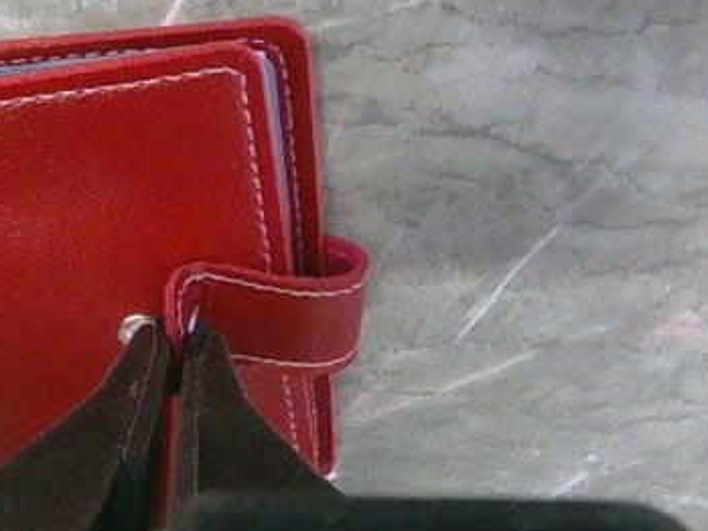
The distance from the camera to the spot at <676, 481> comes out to 206 mm.
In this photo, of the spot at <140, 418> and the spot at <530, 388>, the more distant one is the spot at <530, 388>.
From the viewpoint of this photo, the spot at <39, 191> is 134 mm away.
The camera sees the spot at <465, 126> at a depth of 146 mm.
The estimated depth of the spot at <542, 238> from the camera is 161 mm.
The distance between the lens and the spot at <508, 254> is 163 mm.
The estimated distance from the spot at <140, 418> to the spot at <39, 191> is 53 mm.
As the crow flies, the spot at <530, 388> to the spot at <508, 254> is 36 mm.
